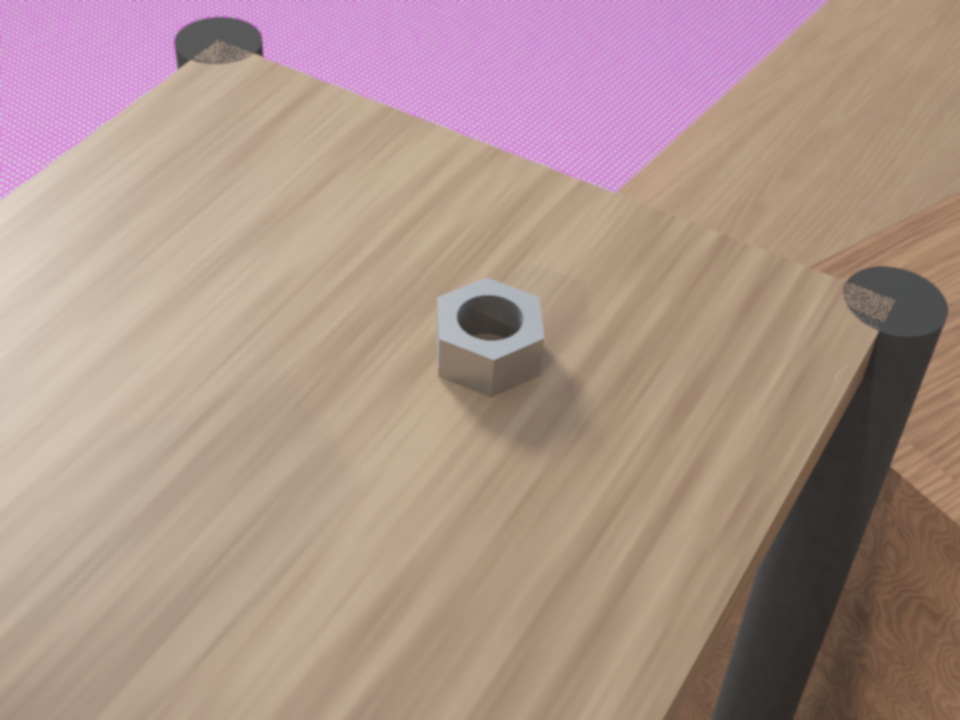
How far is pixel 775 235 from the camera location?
0.815 meters

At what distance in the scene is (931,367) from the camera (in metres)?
0.373

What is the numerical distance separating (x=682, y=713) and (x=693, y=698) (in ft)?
0.044

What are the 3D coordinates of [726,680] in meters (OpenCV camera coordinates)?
(0.067, 0.087, 0.386)

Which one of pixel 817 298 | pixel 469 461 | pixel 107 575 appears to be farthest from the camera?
pixel 817 298

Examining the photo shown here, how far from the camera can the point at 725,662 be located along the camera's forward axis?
451 millimetres

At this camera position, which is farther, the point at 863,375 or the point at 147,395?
the point at 863,375

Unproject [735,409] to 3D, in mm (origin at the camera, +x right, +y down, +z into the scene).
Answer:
(47, 9, 264)

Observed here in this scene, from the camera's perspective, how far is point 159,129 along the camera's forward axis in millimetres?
316

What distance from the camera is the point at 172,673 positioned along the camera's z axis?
0.717 ft

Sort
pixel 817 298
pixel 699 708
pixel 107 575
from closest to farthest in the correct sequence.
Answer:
pixel 107 575, pixel 817 298, pixel 699 708

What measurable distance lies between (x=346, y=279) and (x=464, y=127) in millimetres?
2128

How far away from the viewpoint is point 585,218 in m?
0.301

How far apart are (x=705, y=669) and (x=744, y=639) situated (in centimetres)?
10.0

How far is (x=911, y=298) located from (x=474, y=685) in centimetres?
12.8

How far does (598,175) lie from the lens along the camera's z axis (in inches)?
90.69

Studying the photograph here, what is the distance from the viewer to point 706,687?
0.467m

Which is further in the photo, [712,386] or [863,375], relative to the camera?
[863,375]

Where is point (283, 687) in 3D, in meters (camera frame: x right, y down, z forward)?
(-0.030, 0.050, 0.218)

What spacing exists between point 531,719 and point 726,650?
245 mm

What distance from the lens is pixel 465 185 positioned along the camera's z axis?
30.7cm

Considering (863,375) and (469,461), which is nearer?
(469,461)
